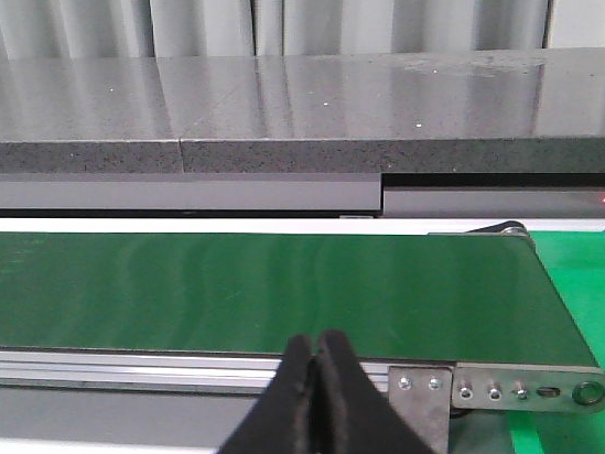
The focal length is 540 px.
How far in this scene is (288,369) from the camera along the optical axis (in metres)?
0.096

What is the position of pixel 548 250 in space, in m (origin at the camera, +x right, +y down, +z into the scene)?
(0.229, 0.022, 0.499)

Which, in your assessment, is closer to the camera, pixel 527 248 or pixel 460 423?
pixel 460 423

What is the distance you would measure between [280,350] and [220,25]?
0.998 meters

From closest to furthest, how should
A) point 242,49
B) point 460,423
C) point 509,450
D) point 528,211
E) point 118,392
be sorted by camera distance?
1. point 509,450
2. point 460,423
3. point 118,392
4. point 528,211
5. point 242,49

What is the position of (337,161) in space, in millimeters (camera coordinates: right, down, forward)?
(39, -72, 591)

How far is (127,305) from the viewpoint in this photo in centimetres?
36.1

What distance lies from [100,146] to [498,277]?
45.0cm

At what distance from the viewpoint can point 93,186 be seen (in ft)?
2.121

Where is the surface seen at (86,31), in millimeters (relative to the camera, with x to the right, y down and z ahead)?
(-468, -424, 1198)

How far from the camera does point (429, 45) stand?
1197 mm

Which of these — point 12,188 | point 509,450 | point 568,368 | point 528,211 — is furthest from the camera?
point 12,188

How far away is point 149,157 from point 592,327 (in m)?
0.468

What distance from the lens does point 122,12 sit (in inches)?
46.03

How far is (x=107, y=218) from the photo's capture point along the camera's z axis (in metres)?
0.651

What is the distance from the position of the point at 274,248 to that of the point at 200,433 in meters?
0.141

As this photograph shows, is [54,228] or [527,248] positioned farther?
[54,228]

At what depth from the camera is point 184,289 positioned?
37.5cm

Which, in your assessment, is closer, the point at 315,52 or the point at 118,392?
the point at 118,392

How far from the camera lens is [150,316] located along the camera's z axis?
0.347 m

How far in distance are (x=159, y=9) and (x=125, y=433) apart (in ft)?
3.307

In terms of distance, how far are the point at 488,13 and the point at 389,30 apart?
21.5 centimetres

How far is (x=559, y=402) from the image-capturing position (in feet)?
0.922
